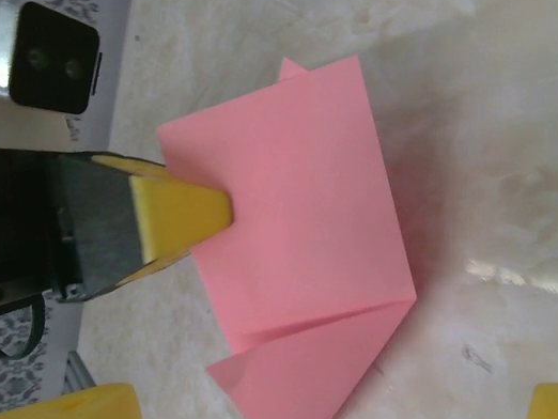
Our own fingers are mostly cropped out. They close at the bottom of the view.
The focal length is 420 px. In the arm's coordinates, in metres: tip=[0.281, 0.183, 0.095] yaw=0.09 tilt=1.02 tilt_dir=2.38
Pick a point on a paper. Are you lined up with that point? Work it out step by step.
Paper: pixel (307, 280)
Spot straight below the gripper: (509, 381)
Error right in the picture ≈ -0.057 m
Error up in the picture ≈ 0.038 m
Picture right, in the arm's axes = (cos(yaw), sin(yaw)) = (cos(0.09), sin(0.09)) = (0.996, 0.090)
Picture up, in the arm's axes = (-sin(yaw), cos(yaw)) = (-0.090, 0.996)
Move = error right × picture right + error up × picture up = -0.057 × (0.996, 0.090) + 0.038 × (-0.090, 0.996) = (-0.060, 0.033) m
New position = tip + move = (0.281, 0.183) + (-0.060, 0.033) = (0.221, 0.216) m
Length of the move = √((-0.060)² + 0.033²) = 0.068 m
Lined up (within 0.02 m)? 0.068 ≥ 0.02, so no
